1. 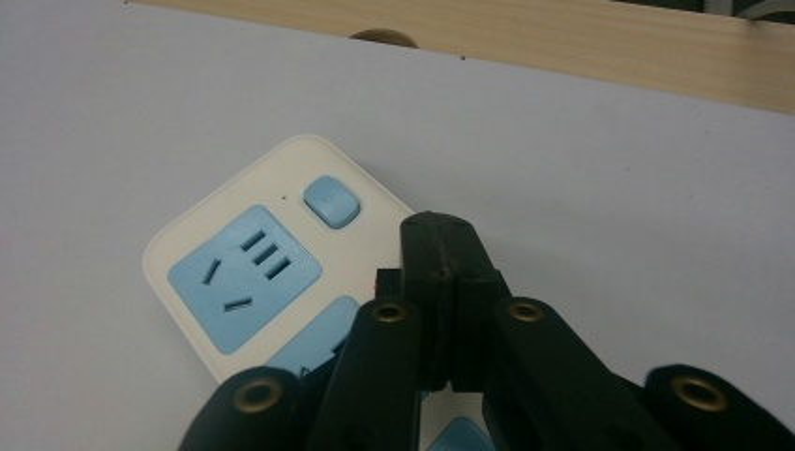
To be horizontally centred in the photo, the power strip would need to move right.
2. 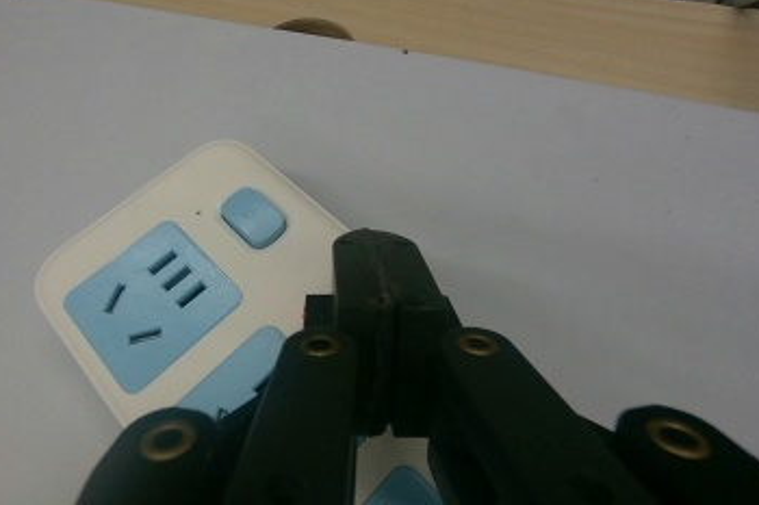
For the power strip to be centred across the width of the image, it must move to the right.
